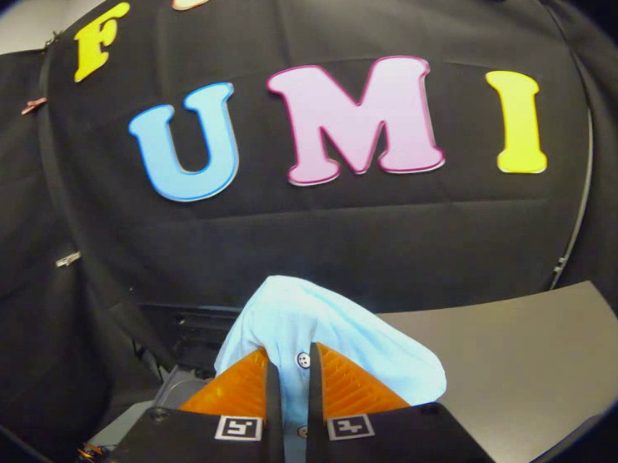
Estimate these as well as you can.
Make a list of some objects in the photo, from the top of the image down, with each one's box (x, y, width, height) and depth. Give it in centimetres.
pink letter M: [267, 56, 178, 130]; 51.1 cm
blue letter U: [128, 82, 110, 120]; 61.0 cm

